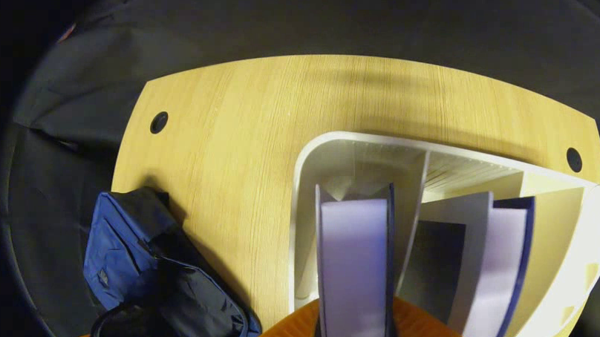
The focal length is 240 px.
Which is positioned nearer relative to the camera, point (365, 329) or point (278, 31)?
point (365, 329)

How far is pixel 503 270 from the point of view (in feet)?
0.247

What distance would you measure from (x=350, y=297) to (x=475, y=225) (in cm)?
7.9

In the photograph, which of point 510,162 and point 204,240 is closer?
point 510,162

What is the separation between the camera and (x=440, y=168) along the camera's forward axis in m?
0.177

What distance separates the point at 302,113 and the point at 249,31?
171 mm

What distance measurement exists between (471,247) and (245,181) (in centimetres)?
32.0

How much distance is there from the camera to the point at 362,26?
0.837 ft

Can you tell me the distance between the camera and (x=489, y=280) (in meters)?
0.076

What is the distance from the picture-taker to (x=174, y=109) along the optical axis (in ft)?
1.441

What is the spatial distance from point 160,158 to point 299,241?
1.251ft

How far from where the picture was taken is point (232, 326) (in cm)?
30.5

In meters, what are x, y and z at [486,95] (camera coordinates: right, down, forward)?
(0.299, -0.156, 0.298)

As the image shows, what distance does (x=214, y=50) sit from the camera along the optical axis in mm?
356

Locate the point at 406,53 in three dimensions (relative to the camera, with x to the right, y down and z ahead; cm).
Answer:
(15.3, -21.2, 31.2)

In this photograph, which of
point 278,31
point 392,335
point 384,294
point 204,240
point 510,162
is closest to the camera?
point 392,335

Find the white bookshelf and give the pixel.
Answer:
(315,172)

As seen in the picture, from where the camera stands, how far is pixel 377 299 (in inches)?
3.87
